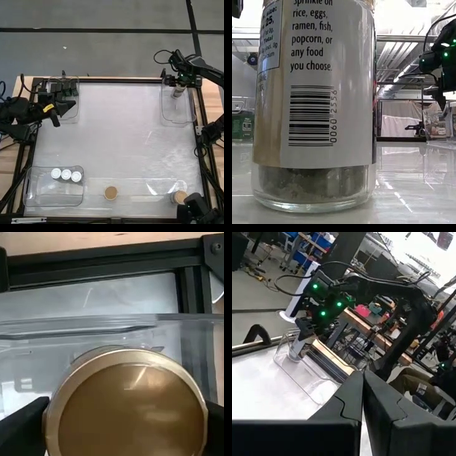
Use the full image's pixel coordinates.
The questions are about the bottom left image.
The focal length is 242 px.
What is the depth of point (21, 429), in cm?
7.4
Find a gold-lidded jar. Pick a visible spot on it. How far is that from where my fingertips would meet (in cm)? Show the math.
Where the fingertips would meet: at (119, 406), depth ≈ 10.9 cm
Gold-lidded jar: at (125, 430), depth ≈ 8.3 cm
Forward = object depth - fingertip depth = 8.3 - 10.9 = -2.6 cm
Right of the fingertips ≈ 0.0 cm
Down from the fingertips ≈ 0.4 cm
Total distance = √(forward² + right² + down²) = √((-2.6)² + 0.0² + 0.4²) = 2.6 cm
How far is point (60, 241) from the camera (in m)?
0.182
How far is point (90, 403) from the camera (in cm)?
8.2
